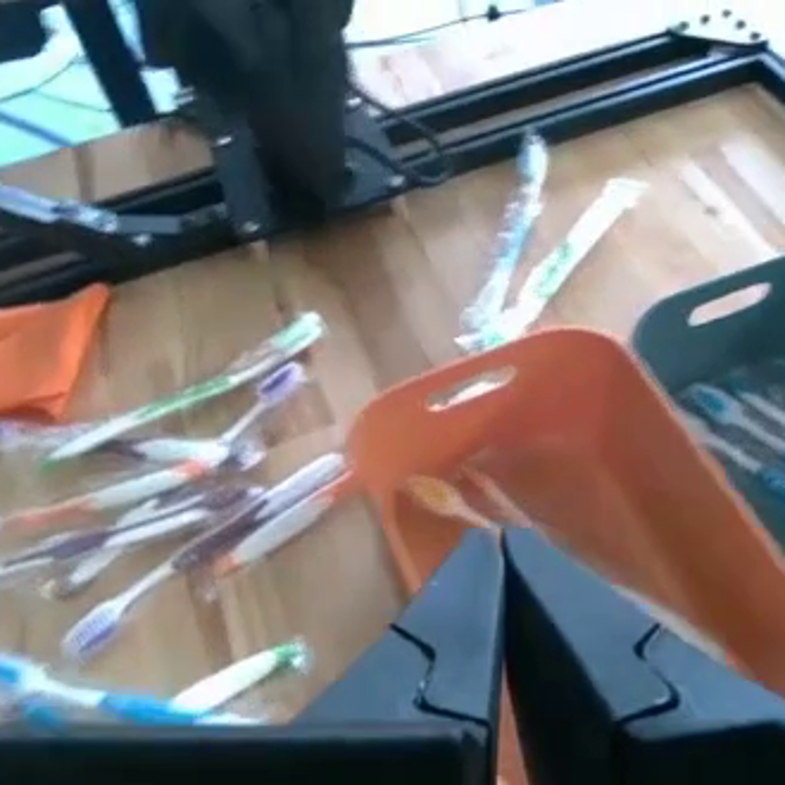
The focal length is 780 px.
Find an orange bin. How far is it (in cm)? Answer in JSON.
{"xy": [545, 412], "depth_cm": 41.9}
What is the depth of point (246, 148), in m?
0.574
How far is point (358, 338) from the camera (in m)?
0.500
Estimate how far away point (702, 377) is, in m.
0.437
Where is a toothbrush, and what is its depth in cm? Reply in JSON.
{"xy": [303, 331], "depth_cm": 49.0}
